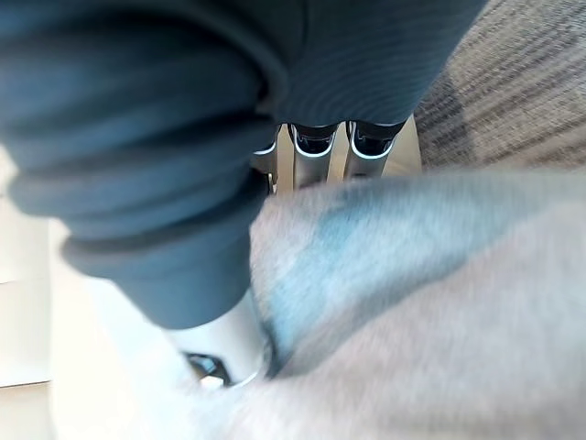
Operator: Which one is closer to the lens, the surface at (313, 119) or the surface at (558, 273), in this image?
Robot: the surface at (313, 119)
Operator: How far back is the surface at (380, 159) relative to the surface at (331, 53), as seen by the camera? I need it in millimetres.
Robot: 48 mm
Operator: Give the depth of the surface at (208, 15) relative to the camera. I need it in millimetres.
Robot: 40 mm
